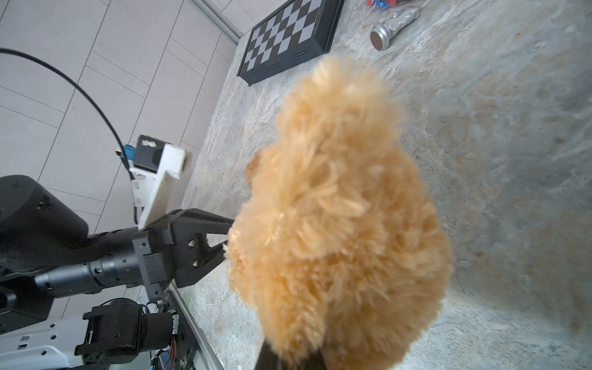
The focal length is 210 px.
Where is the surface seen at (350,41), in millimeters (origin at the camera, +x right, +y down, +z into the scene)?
(103, -232, 327)

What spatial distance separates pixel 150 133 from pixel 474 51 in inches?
28.52

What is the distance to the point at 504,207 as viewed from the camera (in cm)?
16.2

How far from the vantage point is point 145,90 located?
599mm

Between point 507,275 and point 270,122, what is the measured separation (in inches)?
15.32

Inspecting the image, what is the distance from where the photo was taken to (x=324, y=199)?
5.8 cm

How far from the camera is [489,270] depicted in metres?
0.159

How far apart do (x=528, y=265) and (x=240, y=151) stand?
0.453m

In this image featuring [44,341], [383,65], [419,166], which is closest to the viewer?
[419,166]

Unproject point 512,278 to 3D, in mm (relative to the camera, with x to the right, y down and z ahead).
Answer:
(165, 53, 150)

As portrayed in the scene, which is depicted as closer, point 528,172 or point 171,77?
point 528,172

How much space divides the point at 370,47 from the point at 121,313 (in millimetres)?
580

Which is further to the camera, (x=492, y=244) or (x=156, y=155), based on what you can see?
(x=156, y=155)

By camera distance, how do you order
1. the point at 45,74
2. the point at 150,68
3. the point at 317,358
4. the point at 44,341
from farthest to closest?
1. the point at 150,68
2. the point at 45,74
3. the point at 44,341
4. the point at 317,358

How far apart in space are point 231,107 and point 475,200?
1.850ft

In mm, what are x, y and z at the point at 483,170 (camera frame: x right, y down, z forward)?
(168, -23, 177)

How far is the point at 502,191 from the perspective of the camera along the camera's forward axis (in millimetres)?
166

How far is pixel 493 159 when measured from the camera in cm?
17.4

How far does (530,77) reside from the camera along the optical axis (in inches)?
6.80

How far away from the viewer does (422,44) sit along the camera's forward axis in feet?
0.798

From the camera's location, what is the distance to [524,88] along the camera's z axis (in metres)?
0.173

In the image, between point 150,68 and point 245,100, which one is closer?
point 245,100

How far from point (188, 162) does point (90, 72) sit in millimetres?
560
